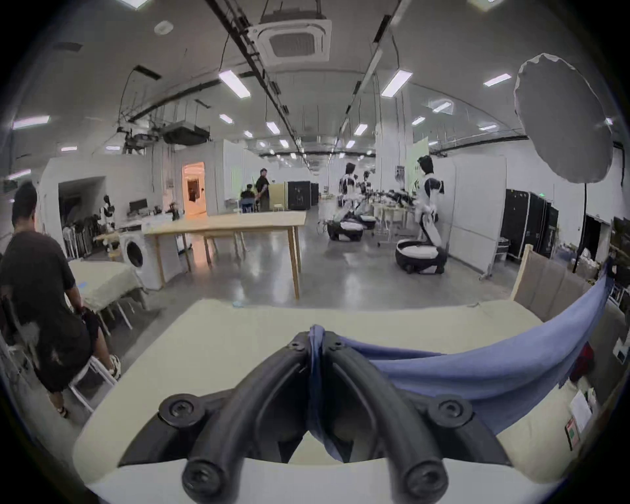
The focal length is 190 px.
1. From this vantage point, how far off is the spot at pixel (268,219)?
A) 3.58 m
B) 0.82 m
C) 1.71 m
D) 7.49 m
C) 1.71 m
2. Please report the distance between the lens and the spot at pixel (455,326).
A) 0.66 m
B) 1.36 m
A) 0.66 m
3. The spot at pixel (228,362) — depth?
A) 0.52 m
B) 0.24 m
A) 0.52 m
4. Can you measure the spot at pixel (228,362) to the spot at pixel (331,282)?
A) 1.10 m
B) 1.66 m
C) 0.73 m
B) 1.66 m
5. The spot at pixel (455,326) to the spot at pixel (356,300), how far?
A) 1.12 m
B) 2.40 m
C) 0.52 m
A) 1.12 m
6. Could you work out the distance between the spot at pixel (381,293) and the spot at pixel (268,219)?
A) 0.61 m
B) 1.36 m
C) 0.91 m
B) 1.36 m
